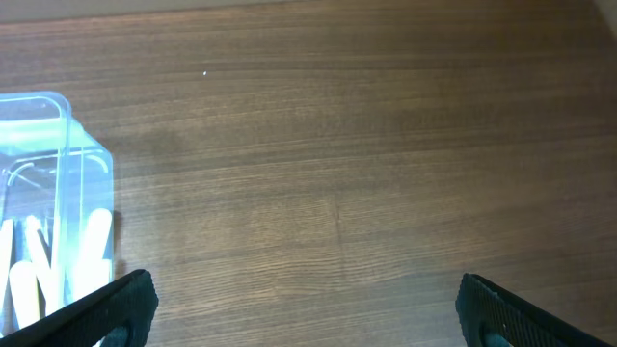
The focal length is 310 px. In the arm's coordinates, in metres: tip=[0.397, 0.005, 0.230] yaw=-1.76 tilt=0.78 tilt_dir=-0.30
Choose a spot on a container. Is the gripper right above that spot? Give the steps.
Container: at (78, 268)
Spot straight below the gripper: (280, 284)
Error right in the image ≈ -0.199 m
Error up in the image ≈ 0.013 m
Image right, in the arm's axes = (cos(yaw), sin(yaw)) = (cos(-1.76), sin(-1.76)) = (-0.188, -0.982)
Image up, in the arm's axes = (-sin(yaw), cos(yaw)) = (0.982, -0.188)
Move = error right × image right + error up × image up = -0.199 × (-0.188, -0.982) + 0.013 × (0.982, -0.188) = (0.050, 0.193) m
New position = tip + move = (0.397, 0.005) + (0.050, 0.193) = (0.447, 0.198) m
Distance to move = √(0.050² + 0.193²) = 0.199 m
Lined up (within 0.02 m)? 0.199 ≥ 0.02, so no
